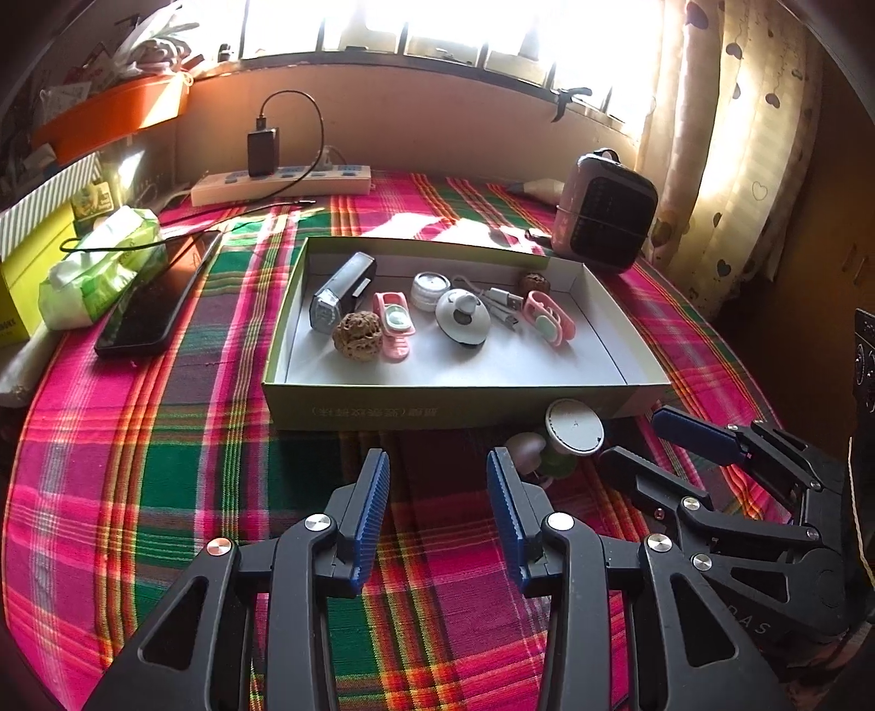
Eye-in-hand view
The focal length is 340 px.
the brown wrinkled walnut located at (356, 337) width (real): 2.8 centimetres
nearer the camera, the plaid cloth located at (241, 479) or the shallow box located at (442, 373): The plaid cloth
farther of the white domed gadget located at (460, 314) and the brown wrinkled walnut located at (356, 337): The white domed gadget
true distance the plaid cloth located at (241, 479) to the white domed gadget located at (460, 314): 16.0 centimetres
